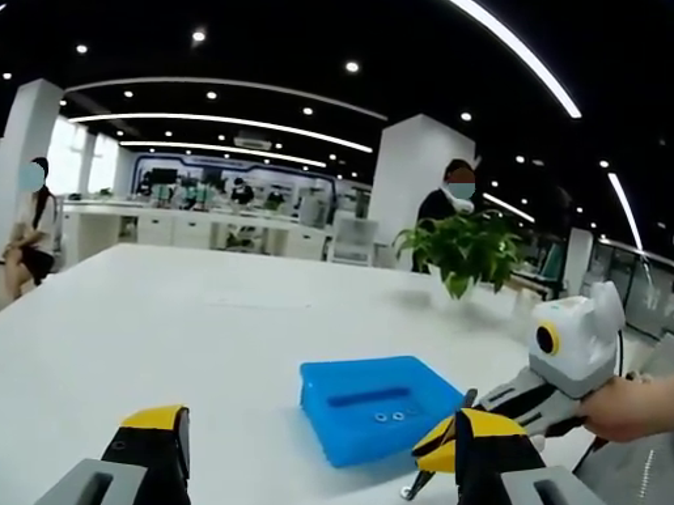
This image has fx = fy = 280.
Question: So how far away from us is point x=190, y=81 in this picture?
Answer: The range from the camera to point x=190, y=81 is 115.7 inches.

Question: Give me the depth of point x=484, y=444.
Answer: The distance between the camera and point x=484, y=444 comes out to 2.9 inches.

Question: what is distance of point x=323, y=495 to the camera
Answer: The range from the camera to point x=323, y=495 is 6.5 inches.

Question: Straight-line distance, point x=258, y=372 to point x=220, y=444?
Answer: Point x=220, y=444 lies at a distance from point x=258, y=372 of about 5.5 inches.

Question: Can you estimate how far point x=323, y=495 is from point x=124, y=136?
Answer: The Euclidean distance from point x=124, y=136 to point x=323, y=495 measures 270.1 inches.

